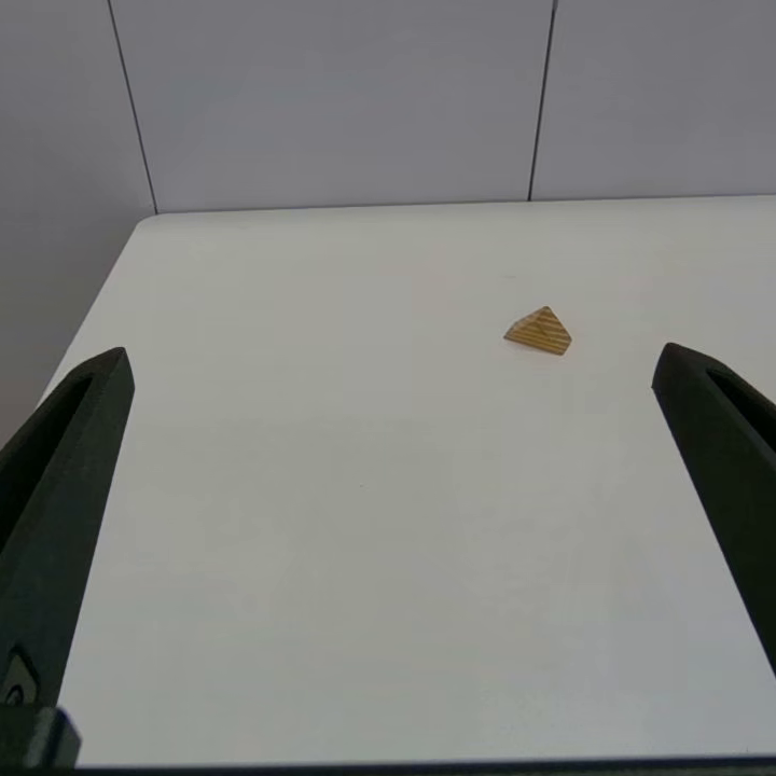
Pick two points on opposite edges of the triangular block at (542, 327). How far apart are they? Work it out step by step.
Real size ≈ 4.2 cm
Opposite edges: (517, 320), (570, 335)
Size in the image = √((570 − 517)² + (335 − 320)²) = 55 px
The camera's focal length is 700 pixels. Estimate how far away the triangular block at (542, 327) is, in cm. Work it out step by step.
Depth = focal length × real size ÷ size in the image = 700 × 4.2 ÷ 55 = 53.5 cm
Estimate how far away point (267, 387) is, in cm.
50.6
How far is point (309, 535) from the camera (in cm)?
40.5
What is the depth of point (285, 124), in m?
0.673
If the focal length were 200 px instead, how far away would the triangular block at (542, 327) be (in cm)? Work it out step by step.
Depth = focal length × real size ÷ size in the image = 200 × 4.2 ÷ 55 = 15.3 cm
